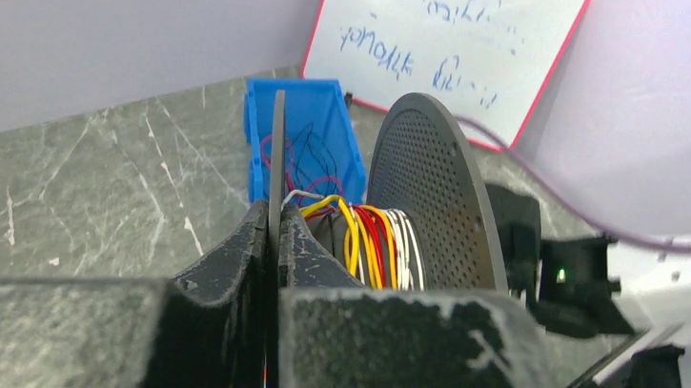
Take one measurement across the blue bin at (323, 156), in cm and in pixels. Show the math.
Real size ≈ 18.0 cm
Edge pixels: (304, 189), (305, 79)
Size in pixels = √((305 − 304)² + (189 − 79)²) = 110 px
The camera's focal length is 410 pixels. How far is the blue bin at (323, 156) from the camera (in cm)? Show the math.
Depth = focal length × real size ÷ size in pixels = 410 × 18.0 ÷ 110 = 67.1 cm
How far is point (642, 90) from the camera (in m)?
0.621
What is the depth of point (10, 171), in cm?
62.3
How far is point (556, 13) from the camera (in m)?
0.663
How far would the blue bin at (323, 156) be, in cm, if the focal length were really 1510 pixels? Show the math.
Depth = focal length × real size ÷ size in pixels = 1510 × 18.0 ÷ 110 = 247.1 cm
